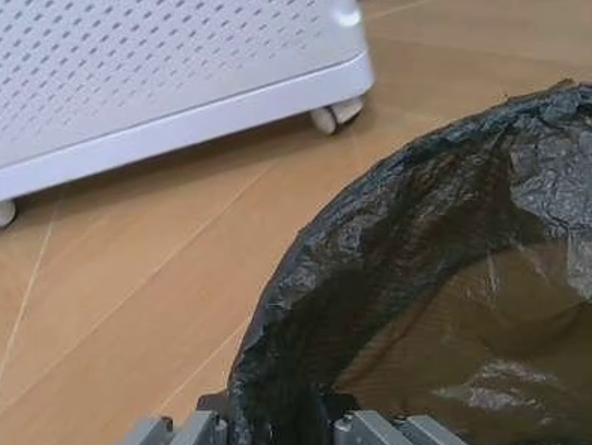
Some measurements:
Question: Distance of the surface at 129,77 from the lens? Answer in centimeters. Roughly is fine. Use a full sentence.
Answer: The depth of the surface at 129,77 is 62 cm.

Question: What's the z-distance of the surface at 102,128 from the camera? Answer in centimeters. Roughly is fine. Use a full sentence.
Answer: The distance from the camera to the surface at 102,128 is 66 cm.

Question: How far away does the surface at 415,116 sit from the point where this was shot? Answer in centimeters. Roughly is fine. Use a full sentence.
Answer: The surface at 415,116 lies at roughly 69 cm from the camera.

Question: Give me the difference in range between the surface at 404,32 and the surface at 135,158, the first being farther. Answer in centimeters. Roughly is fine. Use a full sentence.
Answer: Seen from the camera, the surface at 404,32 lies further off than the surface at 135,158 by about 15 cm.

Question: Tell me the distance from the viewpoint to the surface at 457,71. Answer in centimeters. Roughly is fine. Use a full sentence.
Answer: The range from the camera to the surface at 457,71 is 74 cm.

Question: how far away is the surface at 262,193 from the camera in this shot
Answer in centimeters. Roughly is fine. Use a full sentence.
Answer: The surface at 262,193 appears at a camera distance of 67 cm.

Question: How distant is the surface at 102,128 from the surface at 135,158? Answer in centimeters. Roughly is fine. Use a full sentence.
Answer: The 3D distance between the surface at 135,158 and the surface at 102,128 comes to 5 cm.

